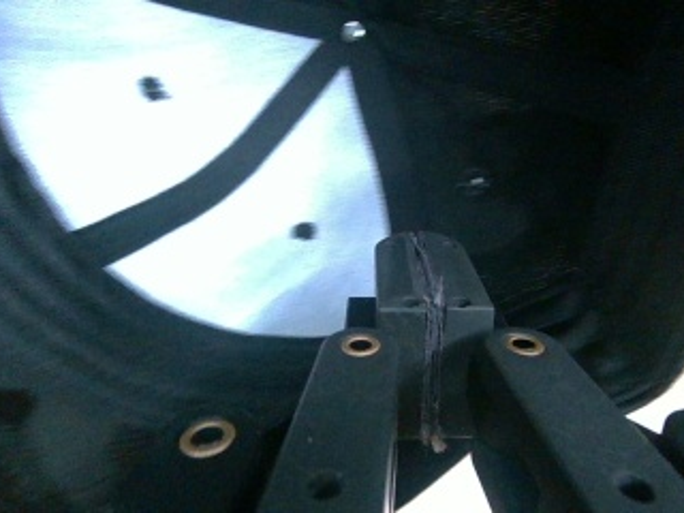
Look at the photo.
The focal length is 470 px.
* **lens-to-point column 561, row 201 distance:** 19 cm.
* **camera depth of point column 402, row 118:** 19 cm.
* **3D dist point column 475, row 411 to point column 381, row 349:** 2 cm.
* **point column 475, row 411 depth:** 8 cm.
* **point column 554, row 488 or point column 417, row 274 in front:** Point column 554, row 488.
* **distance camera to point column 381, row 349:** 7 cm.
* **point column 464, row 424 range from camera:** 8 cm.
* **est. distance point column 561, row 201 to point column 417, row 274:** 13 cm.
